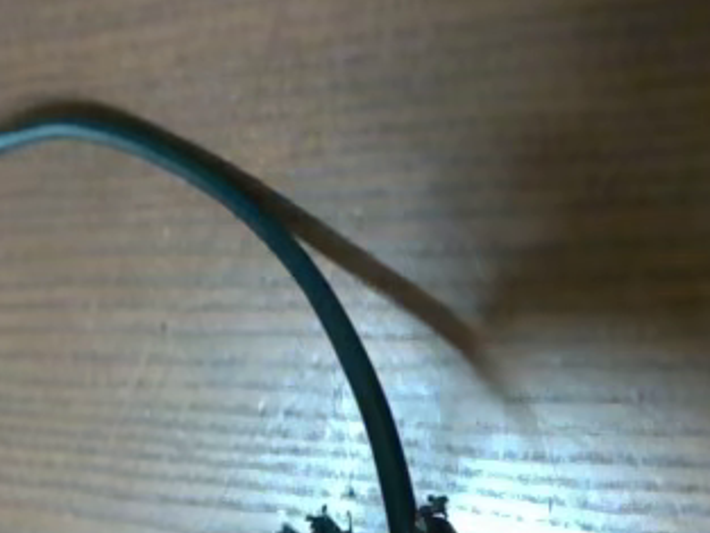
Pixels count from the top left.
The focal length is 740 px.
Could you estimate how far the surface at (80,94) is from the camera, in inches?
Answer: around 5.7 in
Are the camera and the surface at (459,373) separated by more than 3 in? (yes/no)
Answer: yes
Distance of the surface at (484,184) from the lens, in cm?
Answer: around 12.6 cm
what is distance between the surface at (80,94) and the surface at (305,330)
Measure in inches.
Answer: around 2.5 in
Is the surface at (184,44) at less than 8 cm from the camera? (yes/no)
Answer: no
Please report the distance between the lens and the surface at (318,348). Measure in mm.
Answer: around 138 mm
